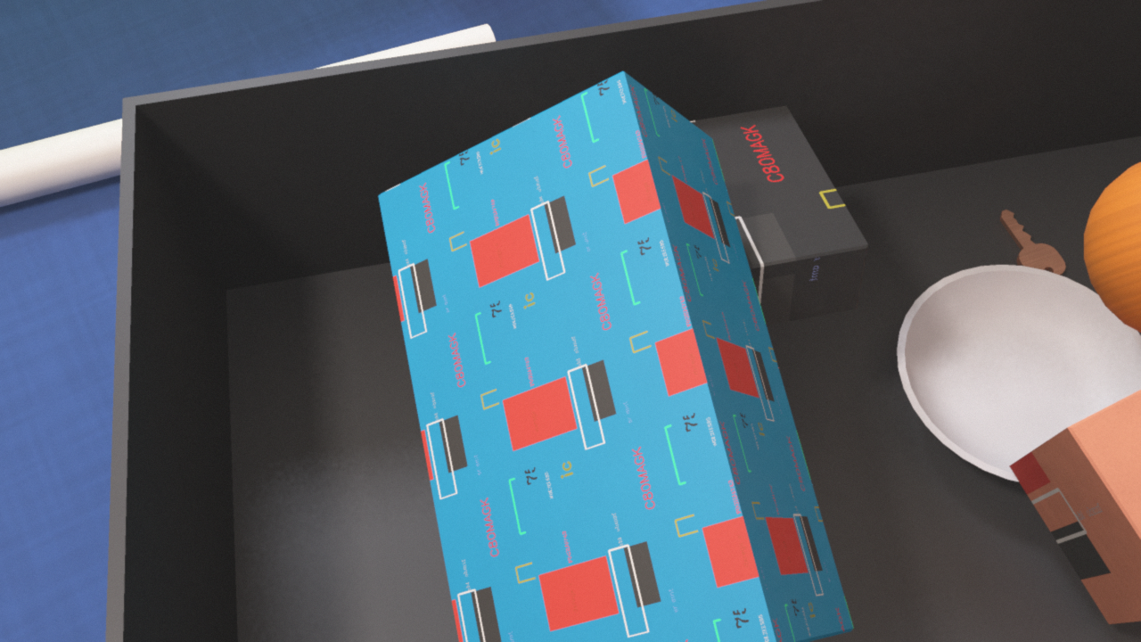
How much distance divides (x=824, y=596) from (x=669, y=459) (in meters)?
0.064

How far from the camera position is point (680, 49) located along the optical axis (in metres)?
0.431

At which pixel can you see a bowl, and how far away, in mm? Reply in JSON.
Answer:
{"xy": [1012, 360], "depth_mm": 467}

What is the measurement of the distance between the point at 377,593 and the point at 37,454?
159mm

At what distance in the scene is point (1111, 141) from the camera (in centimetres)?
53.7

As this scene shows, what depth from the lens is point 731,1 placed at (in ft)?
1.969

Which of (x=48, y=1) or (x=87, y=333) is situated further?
(x=48, y=1)

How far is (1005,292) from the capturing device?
0.475 m

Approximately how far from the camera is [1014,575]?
421 millimetres

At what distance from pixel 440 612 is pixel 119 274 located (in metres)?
0.167

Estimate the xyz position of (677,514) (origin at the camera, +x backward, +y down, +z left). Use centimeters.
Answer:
(-29.0, 5.0, -2.8)

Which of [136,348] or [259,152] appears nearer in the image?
[136,348]

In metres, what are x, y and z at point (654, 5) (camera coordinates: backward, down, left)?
(-0.599, -0.169, -0.045)

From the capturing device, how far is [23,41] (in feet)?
1.950

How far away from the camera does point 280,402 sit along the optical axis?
0.468 m

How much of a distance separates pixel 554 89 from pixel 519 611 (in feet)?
0.697

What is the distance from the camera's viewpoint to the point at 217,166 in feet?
1.428

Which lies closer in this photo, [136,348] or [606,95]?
[606,95]
